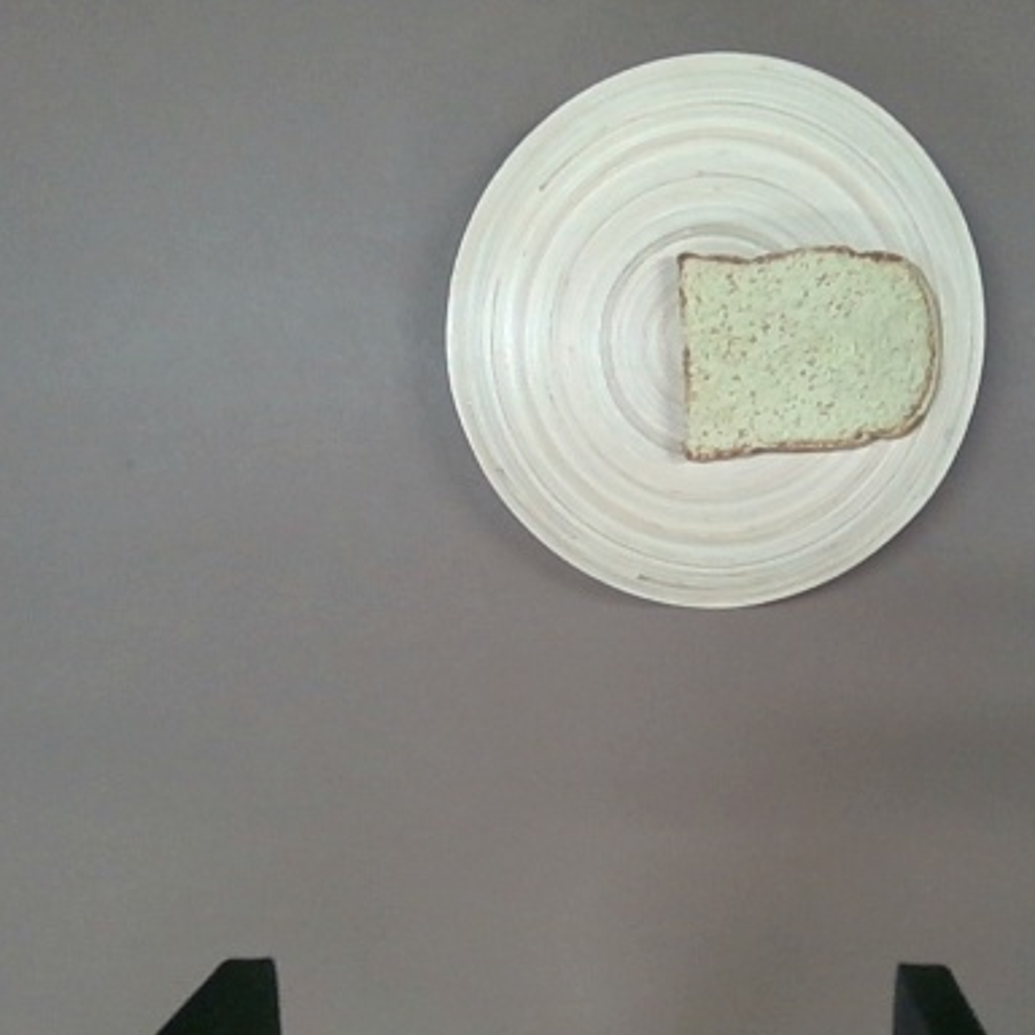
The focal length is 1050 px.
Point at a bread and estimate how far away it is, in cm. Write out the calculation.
Position in the image: (815, 338)
Endpoints: (686, 357), (937, 346)
Span in pixels = √((937 - 686)² + (357 - 346)²) = 251 px
Actual span ≈ 14.0 cm
Distance = focal length × actual span / span in pixels = 1050 × 14.0 / 251 = 58.6 cm
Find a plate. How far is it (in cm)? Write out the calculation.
Position in the image: (742, 154)
Endpoints: (715, 55), (715, 607)
Span in pixels = 607 - 55 = 552 px
Actual span ≈ 30.5 cm
Distance = focal length × actual span / span in pixels = 1050 × 30.5 / 552 = 58.0 cm
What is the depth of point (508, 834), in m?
0.689
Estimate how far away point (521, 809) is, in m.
0.685
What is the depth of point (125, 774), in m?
0.694
